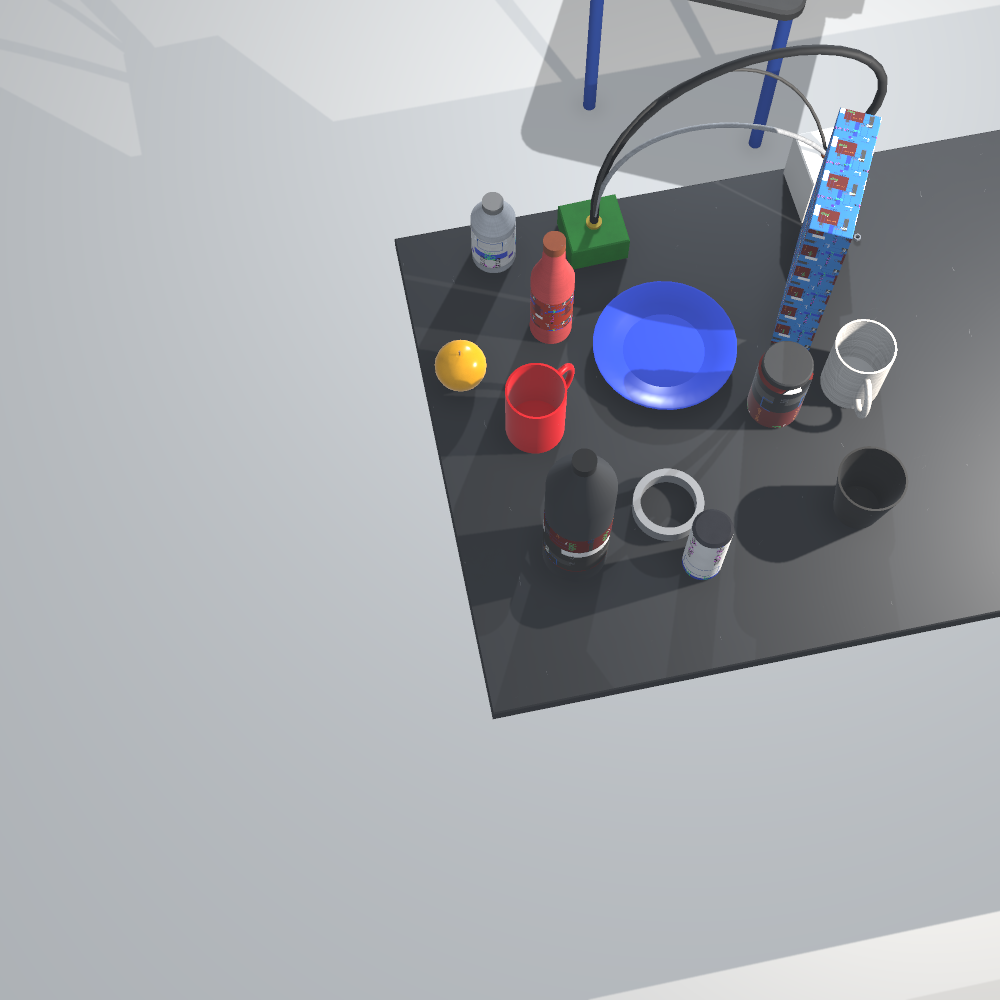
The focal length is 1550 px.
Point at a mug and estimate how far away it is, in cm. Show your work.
Pixel: (861, 354)
Opposite edges: (837, 404), (878, 322)
Apparent size = √((878 − 837)² + (404 − 322)²) = 92 px
Real size ≈ 12.7 cm
Depth = focal length × real size ÷ apparent size = 1550 × 12.7 ÷ 92 = 214.0 cm
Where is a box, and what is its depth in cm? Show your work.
Pixel: (827, 226)
Opposite edges: (803, 223), (851, 237)
Apparent size = √((851 − 803)² + (237 − 223)²) = 50 px
Real size ≈ 6.2 cm
Depth = focal length × real size ÷ apparent size = 1550 × 6.2 ÷ 50 = 192.2 cm
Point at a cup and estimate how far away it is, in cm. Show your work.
Pixel: (868, 486)
Opposite edges: (836, 515), (895, 456)
Apparent size = √((895 − 836)² + (515 − 456)²) = 83 px
Real size ≈ 10.9 cm
Depth = focal length × real size ÷ apparent size = 1550 × 10.9 ÷ 83 = 203.6 cm
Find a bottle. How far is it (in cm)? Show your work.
Pixel: (493, 234)
Opposite edges: (471, 232), (515, 232)
Apparent size = 515 − 471 = 44 px
Real size ≈ 6.1 cm
Depth = focal length × real size ÷ apparent size = 1550 × 6.1 ÷ 44 = 214.9 cm
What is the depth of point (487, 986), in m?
2.79
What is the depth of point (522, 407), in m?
2.17
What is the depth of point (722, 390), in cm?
217.9
